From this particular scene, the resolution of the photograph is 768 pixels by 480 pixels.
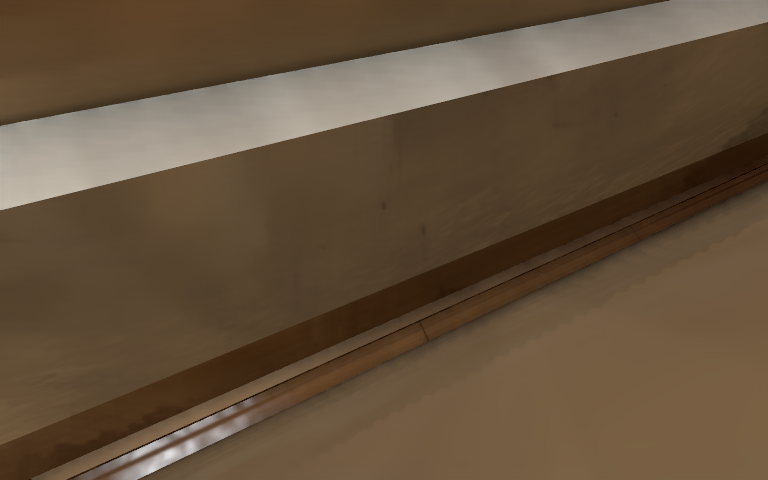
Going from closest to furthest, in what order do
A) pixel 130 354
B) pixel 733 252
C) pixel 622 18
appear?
pixel 733 252
pixel 622 18
pixel 130 354

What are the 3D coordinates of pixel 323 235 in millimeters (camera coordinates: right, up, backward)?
(-37, 3, -211)

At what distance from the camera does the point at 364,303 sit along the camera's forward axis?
0.685 meters

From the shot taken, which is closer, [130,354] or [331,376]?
[130,354]

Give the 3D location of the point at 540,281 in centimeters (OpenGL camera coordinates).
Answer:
(68.5, -18.2, -153.0)

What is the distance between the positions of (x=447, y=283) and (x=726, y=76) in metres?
0.755

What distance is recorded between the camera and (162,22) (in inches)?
3.95

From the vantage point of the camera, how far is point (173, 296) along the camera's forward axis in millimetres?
198

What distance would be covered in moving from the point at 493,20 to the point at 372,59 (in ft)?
0.194

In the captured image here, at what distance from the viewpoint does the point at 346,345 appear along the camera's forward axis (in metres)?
1.201

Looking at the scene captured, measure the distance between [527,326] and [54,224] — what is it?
15.8 centimetres

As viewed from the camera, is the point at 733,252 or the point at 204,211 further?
the point at 204,211

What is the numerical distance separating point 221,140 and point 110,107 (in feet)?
0.122

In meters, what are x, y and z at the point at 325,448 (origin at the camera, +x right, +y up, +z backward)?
(-0.012, -0.041, -0.069)

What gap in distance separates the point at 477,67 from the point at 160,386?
2.160 feet

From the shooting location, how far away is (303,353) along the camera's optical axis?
102.0cm

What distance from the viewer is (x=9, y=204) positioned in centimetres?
9.8

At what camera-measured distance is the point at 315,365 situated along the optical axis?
1161 millimetres

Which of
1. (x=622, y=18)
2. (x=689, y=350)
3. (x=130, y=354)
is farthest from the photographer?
(x=130, y=354)

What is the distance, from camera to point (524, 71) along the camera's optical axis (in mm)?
155

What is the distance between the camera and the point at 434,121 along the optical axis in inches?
5.92

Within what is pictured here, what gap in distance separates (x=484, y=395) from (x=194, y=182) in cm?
11.4

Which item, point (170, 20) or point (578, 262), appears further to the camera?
point (578, 262)
